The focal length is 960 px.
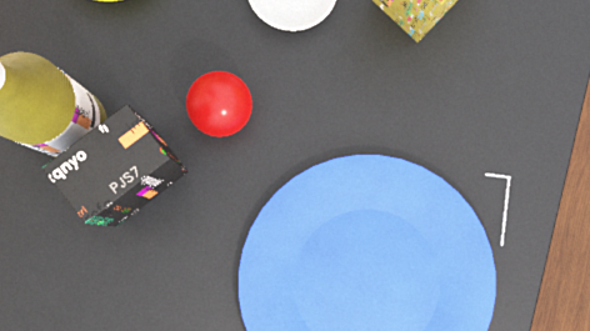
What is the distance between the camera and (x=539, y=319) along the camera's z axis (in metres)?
1.857

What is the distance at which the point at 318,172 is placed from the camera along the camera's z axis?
0.997 meters

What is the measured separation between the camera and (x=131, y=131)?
0.858 m

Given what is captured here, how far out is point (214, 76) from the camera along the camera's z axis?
965 millimetres

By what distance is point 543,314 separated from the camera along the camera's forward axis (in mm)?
1858

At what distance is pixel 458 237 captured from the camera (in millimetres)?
997

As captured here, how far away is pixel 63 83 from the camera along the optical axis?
831 mm

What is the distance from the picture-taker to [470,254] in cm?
99.4

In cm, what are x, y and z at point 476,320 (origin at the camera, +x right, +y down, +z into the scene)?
(19.0, 16.2, 98.7)

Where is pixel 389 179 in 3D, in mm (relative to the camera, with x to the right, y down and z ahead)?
(99, 15, 1001)

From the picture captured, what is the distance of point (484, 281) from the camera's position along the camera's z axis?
3.247 ft

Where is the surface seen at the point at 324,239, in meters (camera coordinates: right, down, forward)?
(0.031, 0.078, 1.004)
